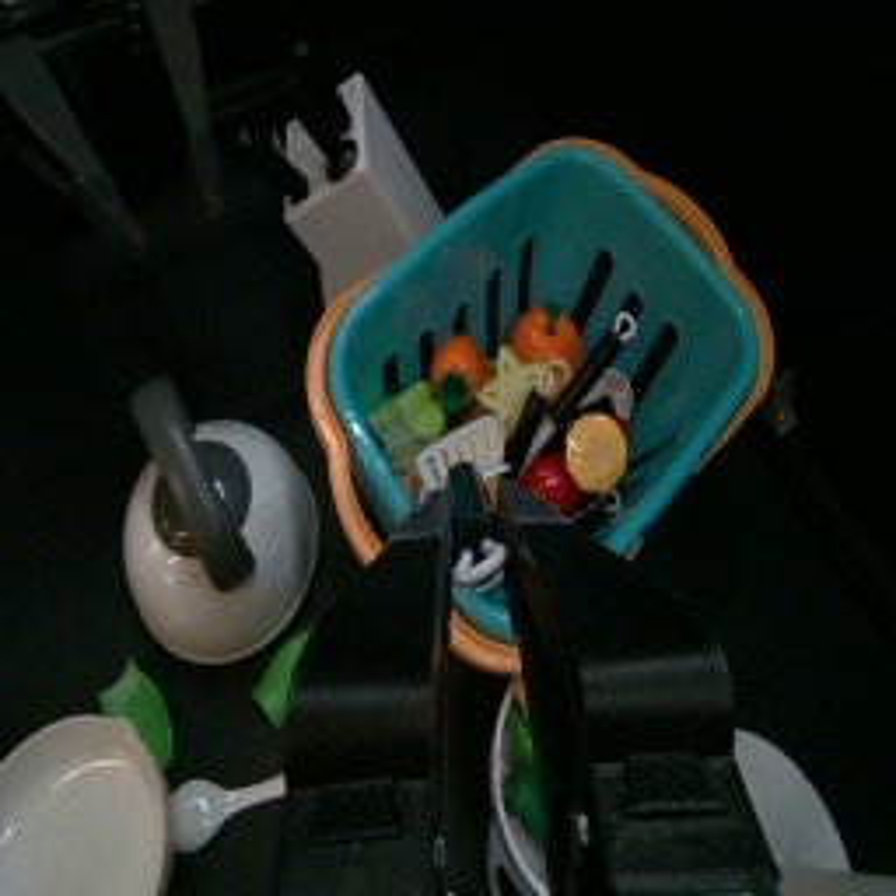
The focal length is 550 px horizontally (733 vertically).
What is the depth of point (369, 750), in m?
0.071
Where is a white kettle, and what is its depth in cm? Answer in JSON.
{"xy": [222, 530], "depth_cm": 28.6}
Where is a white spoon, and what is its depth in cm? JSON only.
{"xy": [201, 806], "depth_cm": 32.1}
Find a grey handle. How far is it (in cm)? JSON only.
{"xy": [166, 428], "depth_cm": 27.6}
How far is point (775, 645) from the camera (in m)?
0.408
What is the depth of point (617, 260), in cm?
37.3
